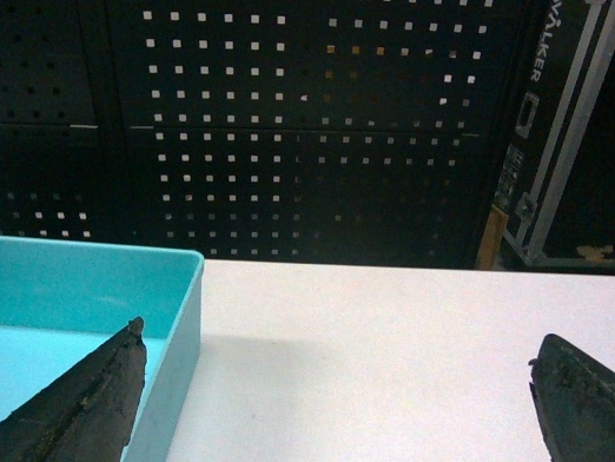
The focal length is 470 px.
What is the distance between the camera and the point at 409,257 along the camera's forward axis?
2.920ft

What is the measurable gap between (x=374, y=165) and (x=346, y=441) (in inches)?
20.25

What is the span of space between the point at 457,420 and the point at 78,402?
37.2 cm

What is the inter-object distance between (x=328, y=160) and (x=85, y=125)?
38.7cm

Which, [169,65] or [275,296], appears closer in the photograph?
[275,296]

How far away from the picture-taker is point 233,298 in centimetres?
49.9

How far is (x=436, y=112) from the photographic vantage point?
2.473 ft

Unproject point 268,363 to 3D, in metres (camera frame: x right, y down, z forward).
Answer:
(-0.036, 0.121, 0.426)

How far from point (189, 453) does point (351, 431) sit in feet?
0.41

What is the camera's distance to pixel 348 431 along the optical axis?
1.216 ft

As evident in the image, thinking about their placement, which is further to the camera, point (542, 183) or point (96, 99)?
point (542, 183)

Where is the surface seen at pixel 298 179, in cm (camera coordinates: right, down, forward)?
(-1.5, -8.6, 79.4)

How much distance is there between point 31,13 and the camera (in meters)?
0.64

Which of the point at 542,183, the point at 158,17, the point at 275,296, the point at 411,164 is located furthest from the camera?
the point at 542,183

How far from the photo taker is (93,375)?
3.16 inches

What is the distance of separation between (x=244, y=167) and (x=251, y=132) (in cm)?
6.2

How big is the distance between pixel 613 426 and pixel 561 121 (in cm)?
153.1

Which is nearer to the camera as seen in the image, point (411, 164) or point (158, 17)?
point (158, 17)

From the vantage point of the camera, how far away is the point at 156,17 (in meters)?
0.65

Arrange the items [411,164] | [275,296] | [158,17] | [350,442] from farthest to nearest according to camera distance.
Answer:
[411,164]
[158,17]
[275,296]
[350,442]

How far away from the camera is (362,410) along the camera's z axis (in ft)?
1.28

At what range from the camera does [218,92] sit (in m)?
0.71

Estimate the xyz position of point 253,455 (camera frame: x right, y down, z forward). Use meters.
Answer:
(-0.040, 0.168, 0.348)
